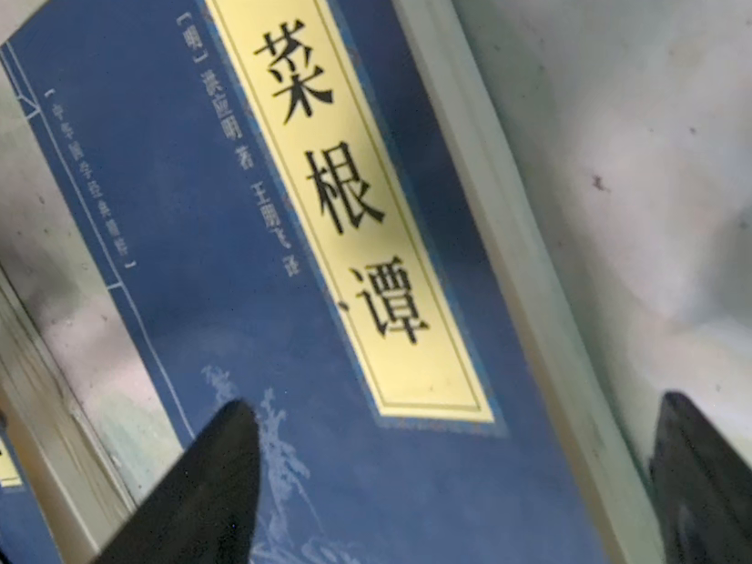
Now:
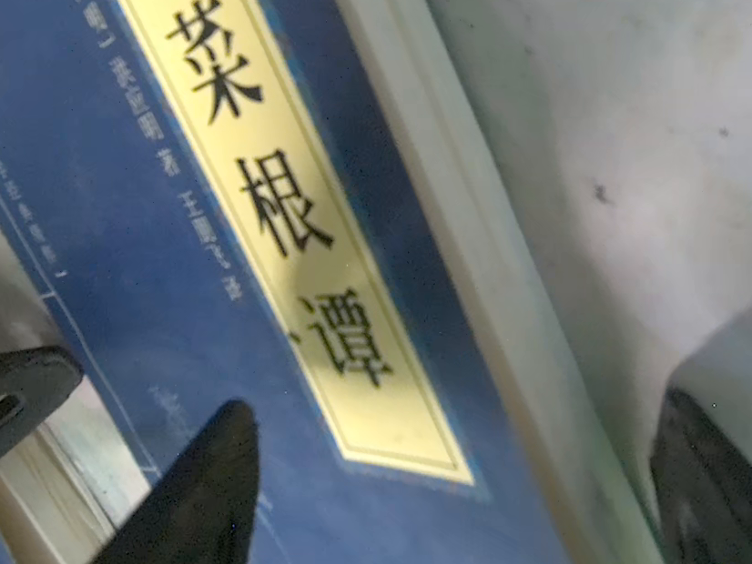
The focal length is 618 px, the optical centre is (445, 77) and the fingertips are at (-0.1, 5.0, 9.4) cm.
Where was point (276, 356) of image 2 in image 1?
[325, 325]
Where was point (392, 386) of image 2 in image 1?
[428, 340]
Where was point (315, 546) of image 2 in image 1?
[348, 508]
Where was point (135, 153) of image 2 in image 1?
[215, 150]
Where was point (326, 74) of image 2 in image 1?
[388, 80]
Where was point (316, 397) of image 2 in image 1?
[359, 359]
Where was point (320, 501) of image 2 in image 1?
[356, 461]
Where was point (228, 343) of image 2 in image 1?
[282, 318]
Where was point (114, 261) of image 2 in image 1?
[182, 249]
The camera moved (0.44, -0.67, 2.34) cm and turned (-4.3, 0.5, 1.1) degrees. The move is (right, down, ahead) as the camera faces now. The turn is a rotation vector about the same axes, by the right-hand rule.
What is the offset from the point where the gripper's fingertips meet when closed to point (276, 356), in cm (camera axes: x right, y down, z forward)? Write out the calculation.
In image 1: (325, 325)
Lens distortion: small
With the camera's turn undone = (325, 325) rotated by (4.3, -0.5, -1.1) degrees = (327, 275)
Disparity in y = 275 - 356 = -81 px
Pixels from centre = 275 - 77 = 198 px
Depth = (focal length · move down - pixels from centre · move ahead) / disparity = (618 · (-0.67) - 198 · 2.34) / (-81) = (-414.06 - 463.32) / (-81) = -877.38 / (-81) = 10.8 cm
Right of the camera ≈ -3.0 cm
Down from the camera ≈ 4.6 cm
From the fingertips = (right, down, depth) - fingertips = (-3.0, 4.6, 10.8) - (-0.1, 5.0, 9.4) = (-2.9, -0.4, 1.4) cm
Is that point where the fingertips would close? maybe
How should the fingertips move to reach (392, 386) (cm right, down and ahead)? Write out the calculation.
In image 1: (428, 340)
Lens distortion: small
With the camera's turn undone = (428, 340) rotated by (4.3, -0.5, -1.1) degrees = (428, 287)
Disparity in y = 287 - 386 = -99 px
Pixels from centre = 287 - 77 = 210 px
Depth = (focal length · move down - pixels from centre · move ahead) / disparity = (618 · (-0.67) - 210 · 2.34) / (-99) = (-414.06 - 491.4) / (-99) = -905.46 / (-99) = 9.1 cm
Right of the camera ≈ -0.8 cm
Down from the camera ≈ 4.3 cm
From the fingertips = (right, down, depth) - fingertips = (-0.8, 4.3, 9.1) - (-0.1, 5.0, 9.4) = (-0.7, -0.7, -0.3) cm
Is that point where the fingertips would close? yes
